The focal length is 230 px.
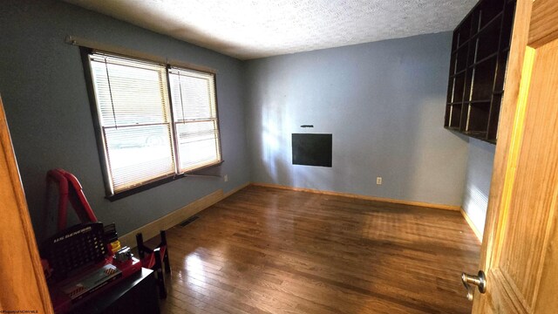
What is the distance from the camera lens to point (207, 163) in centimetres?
367

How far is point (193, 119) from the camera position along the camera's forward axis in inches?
131

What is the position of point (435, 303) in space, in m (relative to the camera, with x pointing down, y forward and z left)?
(1.12, 1.74, -1.20)

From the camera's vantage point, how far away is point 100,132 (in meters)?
2.24

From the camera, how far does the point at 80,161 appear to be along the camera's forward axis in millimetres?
2143

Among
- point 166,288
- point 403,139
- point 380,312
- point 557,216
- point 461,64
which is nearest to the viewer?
point 557,216

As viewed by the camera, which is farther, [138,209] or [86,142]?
[138,209]

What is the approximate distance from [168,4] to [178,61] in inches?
39.1

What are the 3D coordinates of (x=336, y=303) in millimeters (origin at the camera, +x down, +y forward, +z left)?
(1141, 1767, -453)

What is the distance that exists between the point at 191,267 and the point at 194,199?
1344 mm

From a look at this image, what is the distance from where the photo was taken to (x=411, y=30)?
2908mm

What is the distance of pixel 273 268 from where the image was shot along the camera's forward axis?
220 cm

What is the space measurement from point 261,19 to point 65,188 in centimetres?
236

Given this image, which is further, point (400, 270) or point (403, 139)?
point (403, 139)

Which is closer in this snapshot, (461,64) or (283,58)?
(461,64)

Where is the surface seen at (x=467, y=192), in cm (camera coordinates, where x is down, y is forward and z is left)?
(48, 305, -255)

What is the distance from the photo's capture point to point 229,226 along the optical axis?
3.04 meters

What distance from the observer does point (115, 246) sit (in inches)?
69.5

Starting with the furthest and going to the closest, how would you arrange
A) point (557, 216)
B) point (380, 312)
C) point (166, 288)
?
point (166, 288), point (380, 312), point (557, 216)

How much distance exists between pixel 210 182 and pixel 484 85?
143 inches

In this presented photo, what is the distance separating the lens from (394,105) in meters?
3.41

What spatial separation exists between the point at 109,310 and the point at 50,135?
1.56 m

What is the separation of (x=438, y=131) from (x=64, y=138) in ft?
14.3
